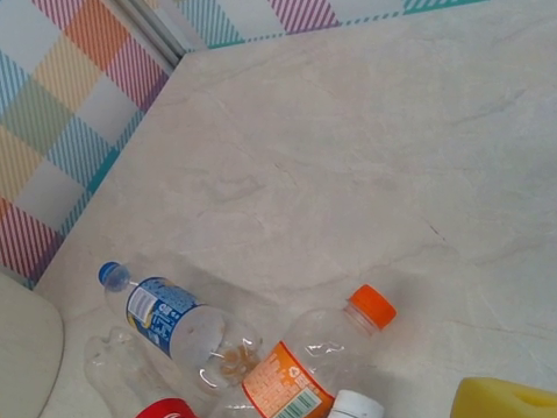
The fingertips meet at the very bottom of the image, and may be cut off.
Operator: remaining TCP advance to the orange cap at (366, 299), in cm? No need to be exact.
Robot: 19 cm forward.
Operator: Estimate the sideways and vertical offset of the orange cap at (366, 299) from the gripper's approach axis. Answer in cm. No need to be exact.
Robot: It's 10 cm to the right and 10 cm down in the gripper's frame.
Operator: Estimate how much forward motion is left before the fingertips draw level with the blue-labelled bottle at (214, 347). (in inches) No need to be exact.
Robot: Something like 8 in.
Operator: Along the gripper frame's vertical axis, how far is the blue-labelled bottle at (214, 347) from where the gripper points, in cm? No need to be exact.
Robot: You'd move 16 cm down.
